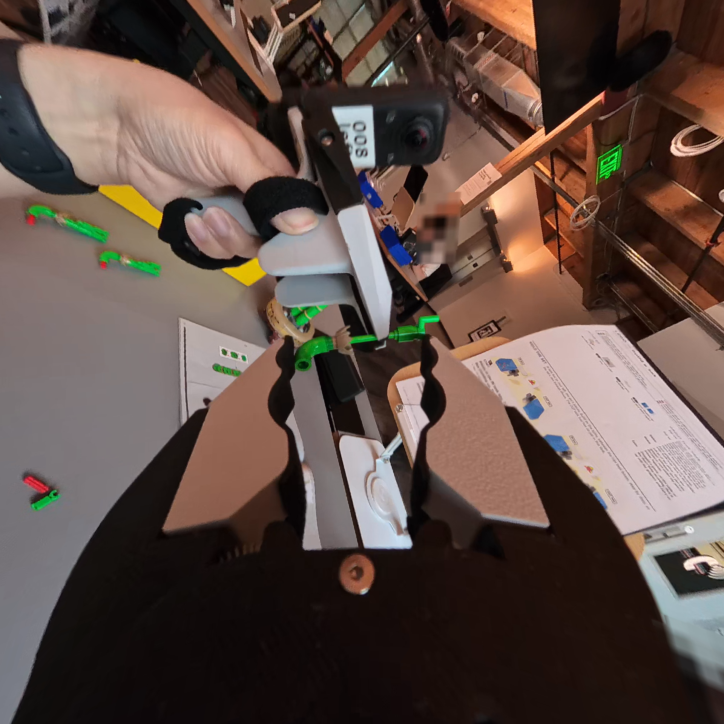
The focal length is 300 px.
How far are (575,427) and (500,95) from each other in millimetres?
5245

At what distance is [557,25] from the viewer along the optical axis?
2.242 metres

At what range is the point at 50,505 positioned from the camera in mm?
221

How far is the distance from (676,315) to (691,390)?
64.01 inches

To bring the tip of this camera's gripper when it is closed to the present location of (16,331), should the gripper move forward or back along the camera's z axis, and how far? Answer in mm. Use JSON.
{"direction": "forward", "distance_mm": 103}

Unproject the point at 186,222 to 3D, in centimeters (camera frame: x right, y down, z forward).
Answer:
(-10.4, -8.3, 18.0)

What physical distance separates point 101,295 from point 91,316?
33 mm

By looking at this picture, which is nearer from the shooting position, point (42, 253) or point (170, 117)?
point (170, 117)

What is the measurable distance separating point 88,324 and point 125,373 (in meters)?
0.060

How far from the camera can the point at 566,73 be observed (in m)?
2.531

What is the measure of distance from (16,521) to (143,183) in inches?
9.35

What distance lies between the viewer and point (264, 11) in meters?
3.386

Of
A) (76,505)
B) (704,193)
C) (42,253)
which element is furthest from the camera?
(704,193)

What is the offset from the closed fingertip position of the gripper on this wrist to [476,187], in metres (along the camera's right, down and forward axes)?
(1.256, -1.892, 3.164)

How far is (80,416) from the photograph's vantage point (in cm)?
26.2

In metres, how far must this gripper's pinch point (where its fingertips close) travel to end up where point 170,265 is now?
0.413

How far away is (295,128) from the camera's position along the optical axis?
0.169 meters

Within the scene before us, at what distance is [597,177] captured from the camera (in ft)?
11.386

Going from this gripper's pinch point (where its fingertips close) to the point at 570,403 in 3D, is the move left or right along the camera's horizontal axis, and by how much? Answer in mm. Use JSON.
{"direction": "right", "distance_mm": 303}

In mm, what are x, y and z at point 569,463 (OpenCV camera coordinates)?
(274, 134, 401)

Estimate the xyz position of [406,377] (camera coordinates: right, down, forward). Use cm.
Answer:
(7.6, 2.7, 52.2)

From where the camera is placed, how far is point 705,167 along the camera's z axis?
2.951 metres

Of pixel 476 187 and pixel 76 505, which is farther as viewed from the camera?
pixel 476 187

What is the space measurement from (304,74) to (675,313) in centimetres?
641.5

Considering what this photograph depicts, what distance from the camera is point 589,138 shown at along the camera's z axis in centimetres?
330.0

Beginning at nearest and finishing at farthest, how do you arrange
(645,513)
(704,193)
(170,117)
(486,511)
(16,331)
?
(486,511) < (170,117) < (16,331) < (645,513) < (704,193)

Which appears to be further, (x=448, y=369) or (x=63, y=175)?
(x=63, y=175)
